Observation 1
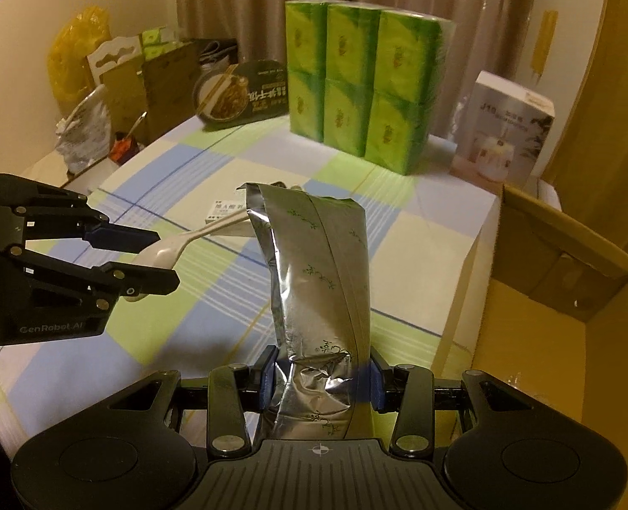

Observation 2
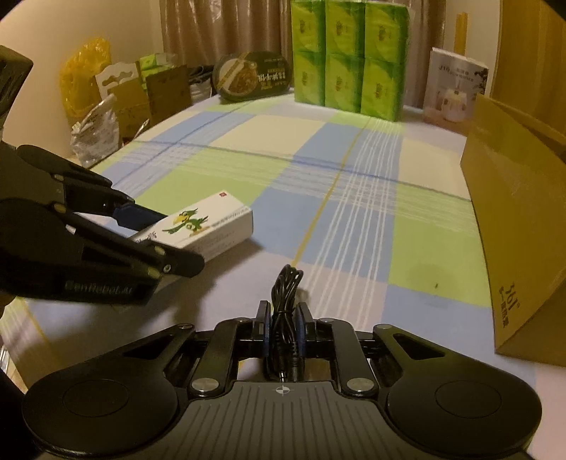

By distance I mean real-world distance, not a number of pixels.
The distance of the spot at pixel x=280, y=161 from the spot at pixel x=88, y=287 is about 29 centimeters.
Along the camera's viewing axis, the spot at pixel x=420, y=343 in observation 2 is 7 centimeters out.
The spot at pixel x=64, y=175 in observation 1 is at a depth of 90 centimeters.
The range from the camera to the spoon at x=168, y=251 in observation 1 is 19 centimeters.
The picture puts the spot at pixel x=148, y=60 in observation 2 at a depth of 104 centimeters.
